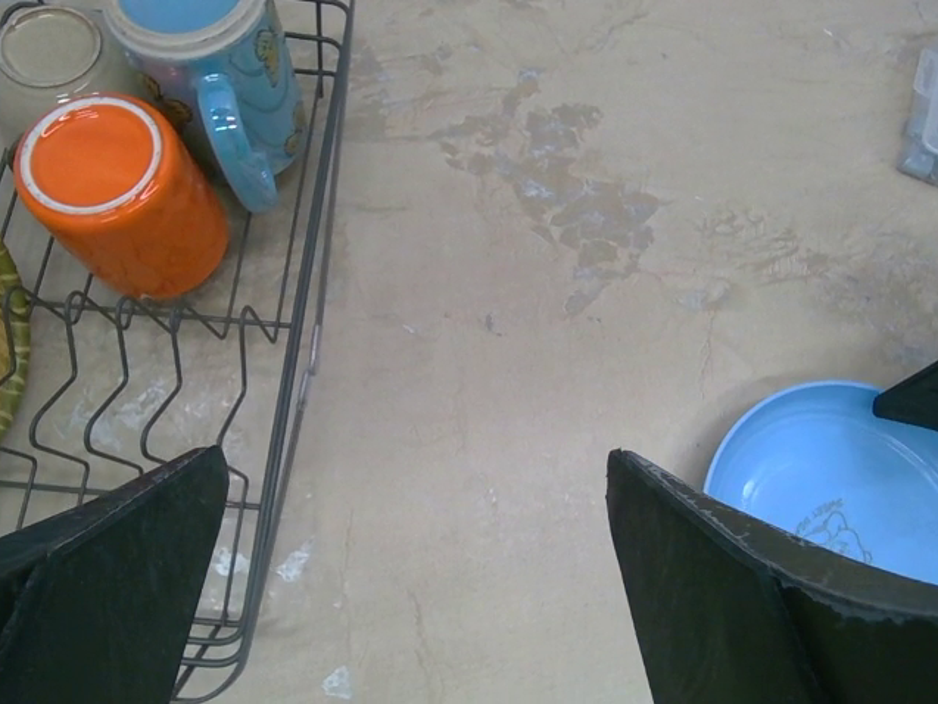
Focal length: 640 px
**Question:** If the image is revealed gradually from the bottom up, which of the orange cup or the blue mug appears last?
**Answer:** the blue mug

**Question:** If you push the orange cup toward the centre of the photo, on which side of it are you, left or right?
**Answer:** left

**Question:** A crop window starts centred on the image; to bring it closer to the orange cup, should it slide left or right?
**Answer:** left

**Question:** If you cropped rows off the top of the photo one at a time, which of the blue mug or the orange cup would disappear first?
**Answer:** the blue mug

